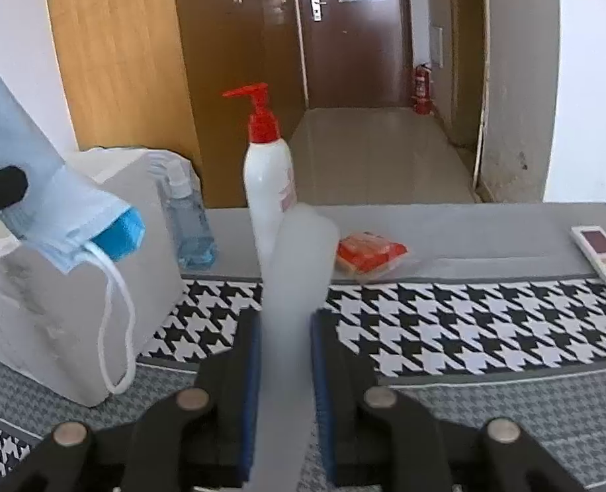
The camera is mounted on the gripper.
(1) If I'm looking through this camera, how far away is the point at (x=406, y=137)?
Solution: approx. 291.9 cm
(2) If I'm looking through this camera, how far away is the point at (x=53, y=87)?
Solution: approx. 132.0 cm
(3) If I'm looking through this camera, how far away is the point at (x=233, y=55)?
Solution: approx. 178.3 cm
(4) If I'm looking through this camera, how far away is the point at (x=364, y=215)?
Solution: approx. 52.1 cm
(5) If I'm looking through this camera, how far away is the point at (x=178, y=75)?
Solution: approx. 131.0 cm
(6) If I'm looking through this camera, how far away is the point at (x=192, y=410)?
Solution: approx. 7.2 cm
